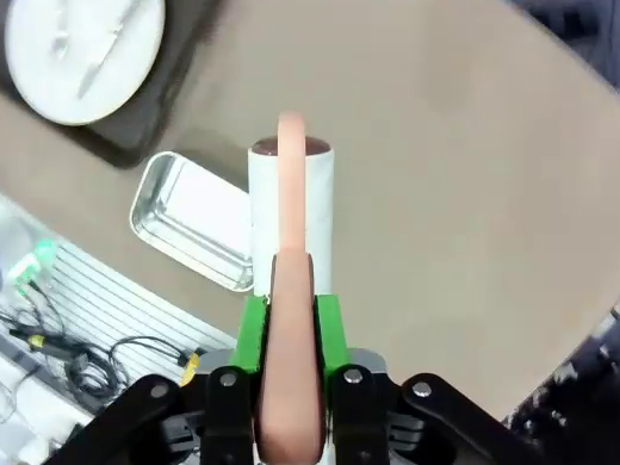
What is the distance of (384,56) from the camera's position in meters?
0.464

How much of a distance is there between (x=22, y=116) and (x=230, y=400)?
0.643 metres

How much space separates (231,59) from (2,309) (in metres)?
0.878

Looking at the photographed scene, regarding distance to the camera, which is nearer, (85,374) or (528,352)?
(528,352)

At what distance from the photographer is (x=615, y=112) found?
450 millimetres

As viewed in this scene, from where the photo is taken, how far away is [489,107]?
472 mm

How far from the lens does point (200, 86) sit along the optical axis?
0.499 meters

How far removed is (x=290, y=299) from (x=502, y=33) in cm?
45.4

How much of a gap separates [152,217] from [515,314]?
532 mm

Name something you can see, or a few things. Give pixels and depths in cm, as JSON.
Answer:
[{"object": "roller", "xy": [291, 204], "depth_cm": 17.6}, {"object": "pan", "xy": [191, 219], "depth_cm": 57.2}]

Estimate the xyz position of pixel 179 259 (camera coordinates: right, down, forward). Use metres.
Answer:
(-0.166, 0.035, 0.534)

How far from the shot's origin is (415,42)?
453 mm

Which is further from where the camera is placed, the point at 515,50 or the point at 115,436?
the point at 515,50

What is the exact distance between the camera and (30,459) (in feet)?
3.664

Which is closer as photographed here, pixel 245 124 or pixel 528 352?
pixel 245 124

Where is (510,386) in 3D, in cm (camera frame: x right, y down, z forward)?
(33.3, 25.6, 63.3)

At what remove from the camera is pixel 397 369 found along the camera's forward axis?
2.080ft

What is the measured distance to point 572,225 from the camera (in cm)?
51.7
